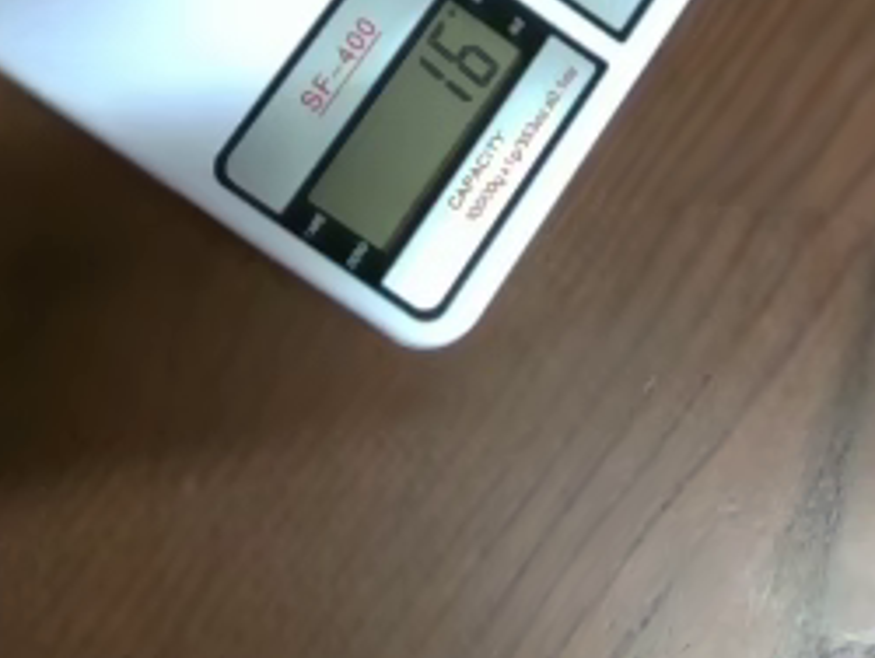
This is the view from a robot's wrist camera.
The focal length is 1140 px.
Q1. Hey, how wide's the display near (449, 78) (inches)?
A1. 0.8

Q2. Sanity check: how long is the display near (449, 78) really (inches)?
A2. 2.1

